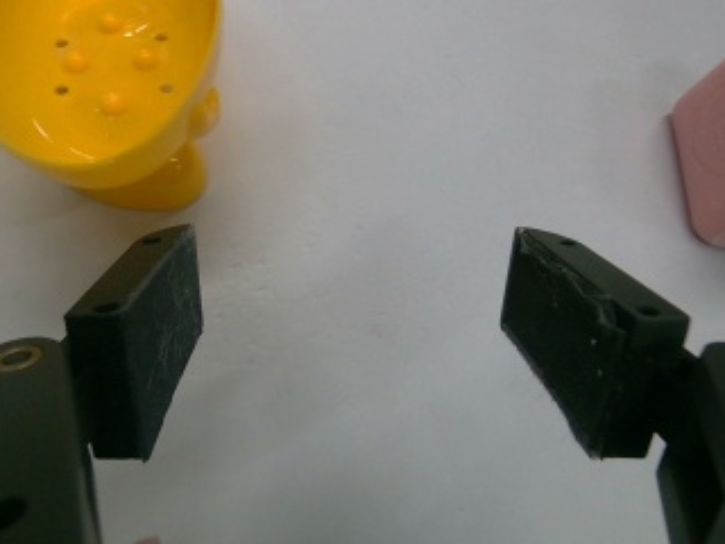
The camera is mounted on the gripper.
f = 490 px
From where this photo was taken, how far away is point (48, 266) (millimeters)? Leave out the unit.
143
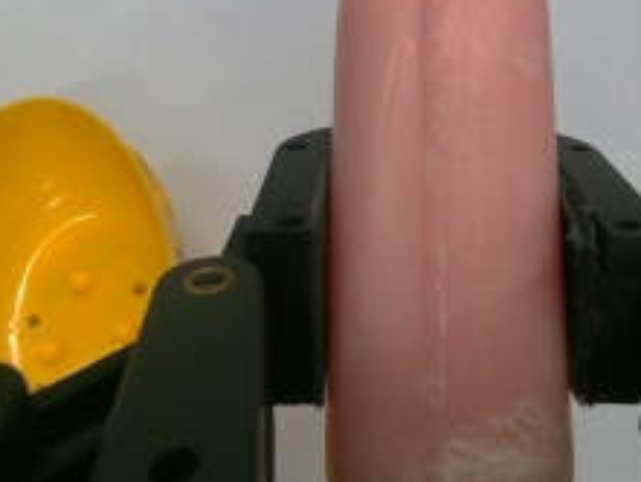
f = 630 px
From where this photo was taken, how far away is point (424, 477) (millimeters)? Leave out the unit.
75
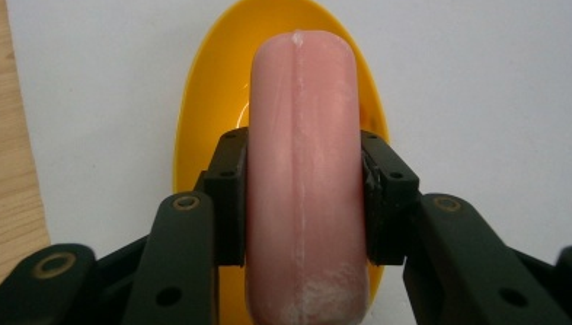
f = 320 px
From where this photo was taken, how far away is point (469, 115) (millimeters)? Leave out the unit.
175
